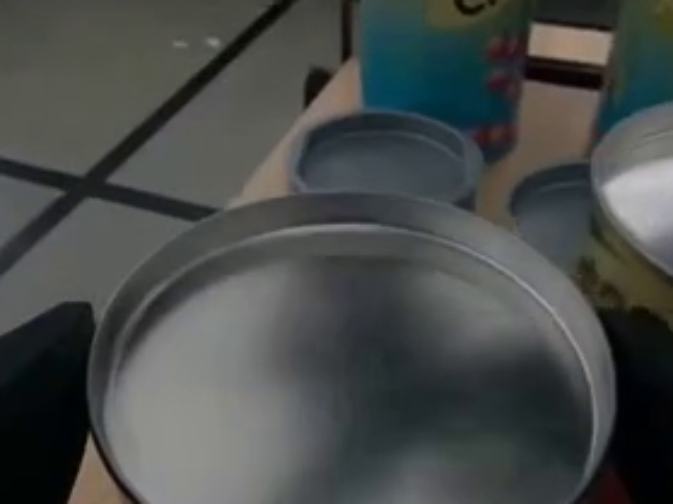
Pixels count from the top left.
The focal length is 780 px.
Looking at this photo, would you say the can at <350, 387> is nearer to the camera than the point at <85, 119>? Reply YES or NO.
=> YES.
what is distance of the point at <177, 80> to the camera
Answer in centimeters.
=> 253.7 centimeters.
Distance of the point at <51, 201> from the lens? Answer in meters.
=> 2.011 meters.
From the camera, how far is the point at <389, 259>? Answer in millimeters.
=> 122 millimeters.
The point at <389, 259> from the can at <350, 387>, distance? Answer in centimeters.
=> 2.7 centimeters.
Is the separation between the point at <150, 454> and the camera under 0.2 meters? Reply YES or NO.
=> YES.
